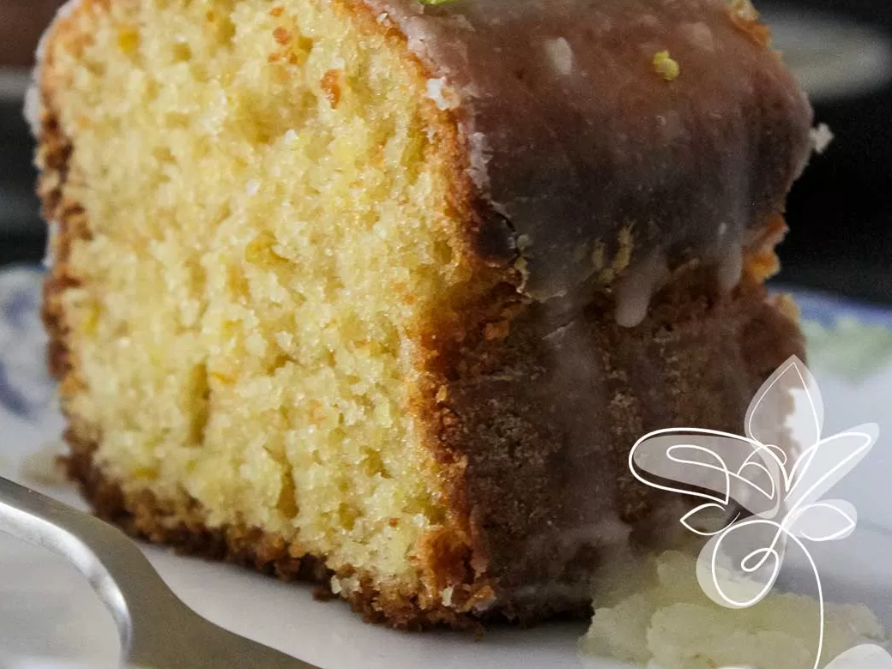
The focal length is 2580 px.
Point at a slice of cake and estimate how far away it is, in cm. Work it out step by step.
Pixel: (411, 226)
Endpoints: (77, 455), (744, 3)
Apparent span = sqrt((744 - 77)**2 + (455 - 3)**2) = 806 px
True span ~ 8.4 cm
Distance from the camera = focal length * true span / apparent span = 2580 * 8.4 / 806 = 26.9 cm
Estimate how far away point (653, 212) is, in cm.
26.3
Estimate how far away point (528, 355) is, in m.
0.262
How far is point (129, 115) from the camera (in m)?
0.287
